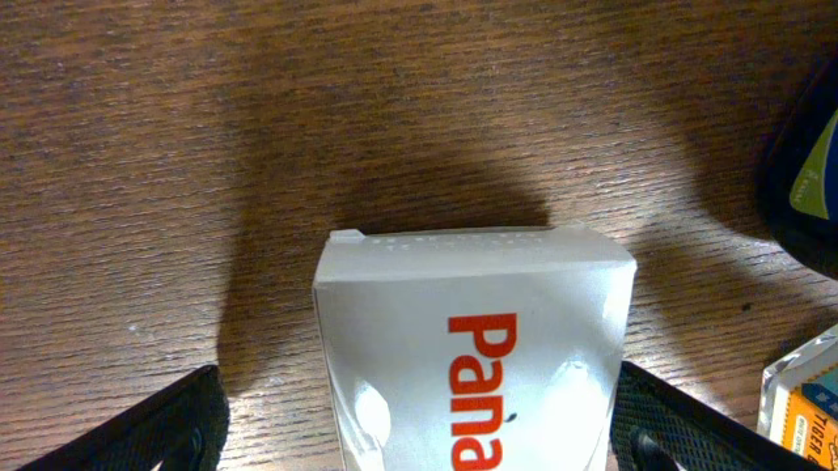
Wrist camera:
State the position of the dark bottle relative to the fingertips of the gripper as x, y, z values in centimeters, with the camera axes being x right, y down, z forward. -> 7.2, -4.6, -1.7
